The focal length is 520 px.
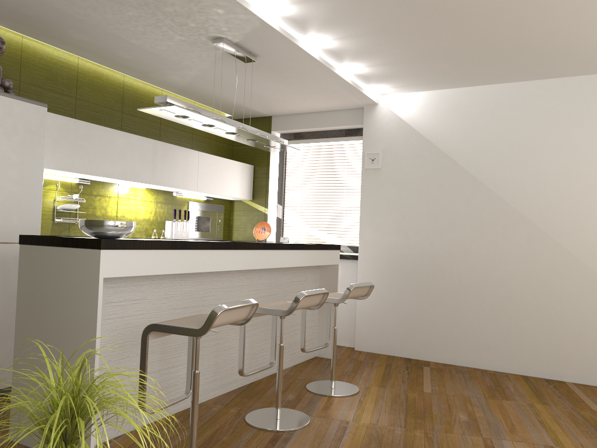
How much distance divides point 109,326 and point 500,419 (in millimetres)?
2637

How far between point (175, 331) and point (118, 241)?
591 millimetres

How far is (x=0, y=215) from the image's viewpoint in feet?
11.5

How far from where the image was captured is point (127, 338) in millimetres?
3018

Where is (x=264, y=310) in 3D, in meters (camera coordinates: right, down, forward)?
(-0.21, 0.53, 3.20)

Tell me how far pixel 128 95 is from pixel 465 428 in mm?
4143

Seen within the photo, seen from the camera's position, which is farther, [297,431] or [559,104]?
[559,104]

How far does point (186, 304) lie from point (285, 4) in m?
2.13

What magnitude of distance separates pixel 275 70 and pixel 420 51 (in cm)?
126

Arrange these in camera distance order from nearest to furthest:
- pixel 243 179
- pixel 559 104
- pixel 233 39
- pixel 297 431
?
pixel 297 431, pixel 233 39, pixel 559 104, pixel 243 179

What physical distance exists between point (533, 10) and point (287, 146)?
2131 millimetres

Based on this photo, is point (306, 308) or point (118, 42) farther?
point (118, 42)

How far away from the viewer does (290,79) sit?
15.9ft

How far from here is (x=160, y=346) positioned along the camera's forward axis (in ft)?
10.7

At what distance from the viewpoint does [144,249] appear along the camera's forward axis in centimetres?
284

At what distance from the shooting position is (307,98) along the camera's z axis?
18.0 feet

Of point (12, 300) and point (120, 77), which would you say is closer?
point (12, 300)

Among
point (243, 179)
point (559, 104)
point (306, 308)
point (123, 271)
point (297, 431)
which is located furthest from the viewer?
point (243, 179)

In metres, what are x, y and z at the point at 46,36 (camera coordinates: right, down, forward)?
(-1.96, -1.46, 4.02)

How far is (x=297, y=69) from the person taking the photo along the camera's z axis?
457cm

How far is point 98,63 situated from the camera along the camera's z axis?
463 cm

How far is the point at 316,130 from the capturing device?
6181mm

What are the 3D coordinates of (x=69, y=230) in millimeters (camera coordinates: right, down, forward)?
(-2003, 59, 4513)
